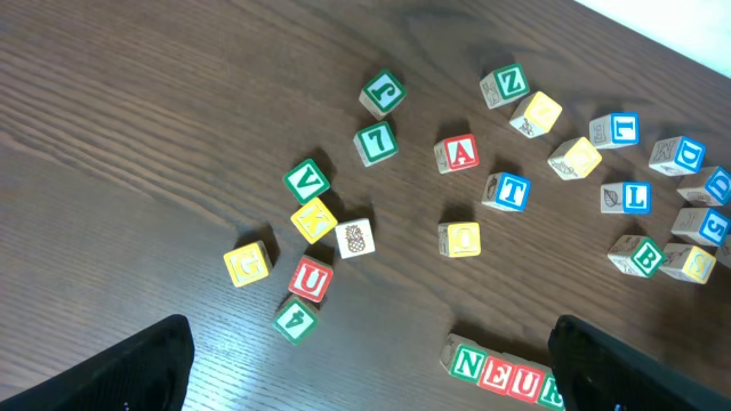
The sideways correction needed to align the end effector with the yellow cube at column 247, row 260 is 10.2 cm left.
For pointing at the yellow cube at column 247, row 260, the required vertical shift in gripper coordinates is down.
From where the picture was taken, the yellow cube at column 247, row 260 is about 31.2 cm away.
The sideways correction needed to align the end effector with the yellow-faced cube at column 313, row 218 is 4.7 cm left.
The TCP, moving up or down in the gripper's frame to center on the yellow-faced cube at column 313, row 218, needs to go 7.8 cm down.
